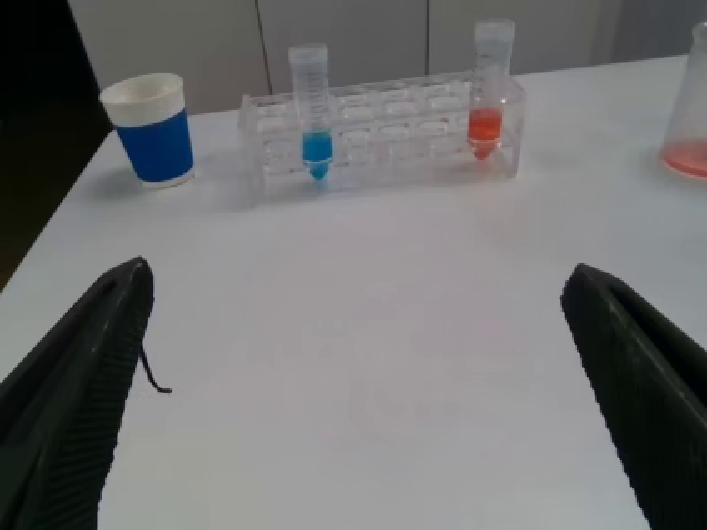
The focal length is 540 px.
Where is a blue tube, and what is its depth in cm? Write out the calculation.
Location: (315, 109)
Edge pixels: (308, 45), (315, 180)
Size in pixels = √((315 - 308)² + (180 - 45)²) = 135 px
True size ≈ 11.0 cm
Depth = focal length · true size / size in pixels = 540 · 11.0 / 135 = 44.0 cm
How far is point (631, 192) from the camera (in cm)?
43.3
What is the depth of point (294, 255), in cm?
42.1
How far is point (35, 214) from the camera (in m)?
2.200
